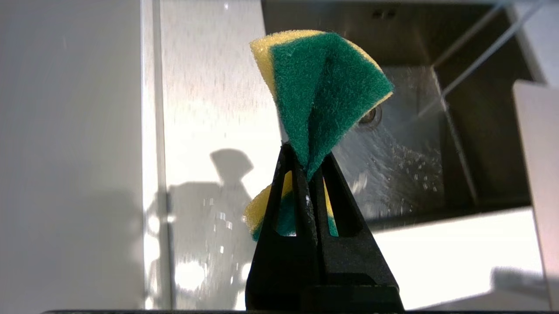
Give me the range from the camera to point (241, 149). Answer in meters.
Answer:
0.364
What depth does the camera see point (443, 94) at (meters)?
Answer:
0.674
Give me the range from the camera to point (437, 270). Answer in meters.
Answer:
0.374
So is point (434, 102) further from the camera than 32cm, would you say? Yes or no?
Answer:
yes
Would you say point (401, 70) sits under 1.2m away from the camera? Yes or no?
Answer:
yes
